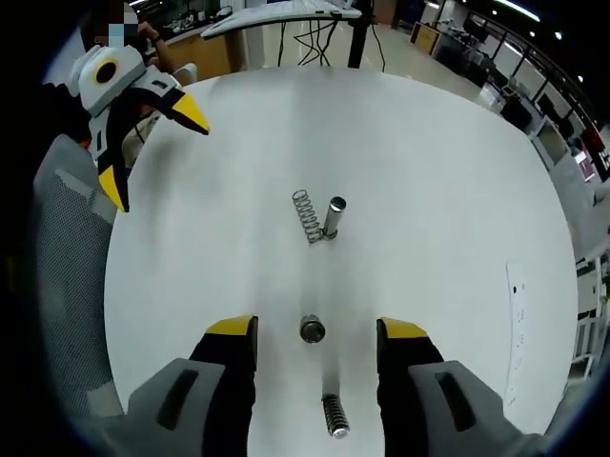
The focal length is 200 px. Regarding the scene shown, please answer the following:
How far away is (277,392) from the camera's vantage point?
5.43 inches

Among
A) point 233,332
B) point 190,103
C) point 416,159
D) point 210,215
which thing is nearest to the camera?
point 233,332

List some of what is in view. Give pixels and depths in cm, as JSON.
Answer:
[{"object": "worktop", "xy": [429, 143], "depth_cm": 25.3}]

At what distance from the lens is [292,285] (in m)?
0.175

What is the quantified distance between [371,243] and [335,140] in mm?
139

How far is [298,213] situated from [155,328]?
0.200m

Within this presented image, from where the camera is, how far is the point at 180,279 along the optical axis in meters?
0.168

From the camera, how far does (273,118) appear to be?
24.9 centimetres

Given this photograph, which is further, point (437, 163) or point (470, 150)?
point (470, 150)

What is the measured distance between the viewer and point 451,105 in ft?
1.046

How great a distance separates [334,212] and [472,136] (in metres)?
0.387

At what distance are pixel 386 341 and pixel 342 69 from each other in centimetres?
47.3

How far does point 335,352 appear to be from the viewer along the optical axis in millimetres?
155

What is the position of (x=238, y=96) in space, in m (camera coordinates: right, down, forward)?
(-0.128, -0.235, 0.272)

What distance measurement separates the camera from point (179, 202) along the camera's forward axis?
0.198m

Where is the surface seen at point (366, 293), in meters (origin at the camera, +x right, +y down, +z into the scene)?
(0.049, 0.055, 0.175)

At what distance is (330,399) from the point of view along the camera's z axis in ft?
0.436

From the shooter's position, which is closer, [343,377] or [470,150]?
[343,377]
